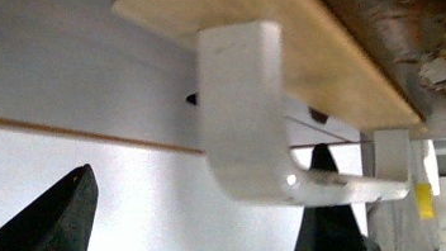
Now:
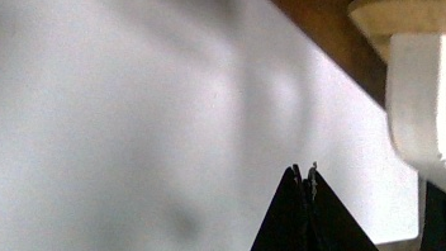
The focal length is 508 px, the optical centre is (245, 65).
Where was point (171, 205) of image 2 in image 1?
out of view
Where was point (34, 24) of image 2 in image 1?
out of view
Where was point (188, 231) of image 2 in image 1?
out of view
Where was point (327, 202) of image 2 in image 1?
on the gripper
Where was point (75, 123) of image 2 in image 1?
out of view
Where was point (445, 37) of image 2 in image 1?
moved
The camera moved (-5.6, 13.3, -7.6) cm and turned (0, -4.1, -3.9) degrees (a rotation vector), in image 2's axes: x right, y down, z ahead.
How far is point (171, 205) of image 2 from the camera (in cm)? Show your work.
Same point in image 1: out of view, so can't triangulate
Depth ≈ 26.0 cm
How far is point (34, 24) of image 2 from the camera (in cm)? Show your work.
Same point in image 1: out of view, so can't triangulate
Depth ≈ 19.3 cm
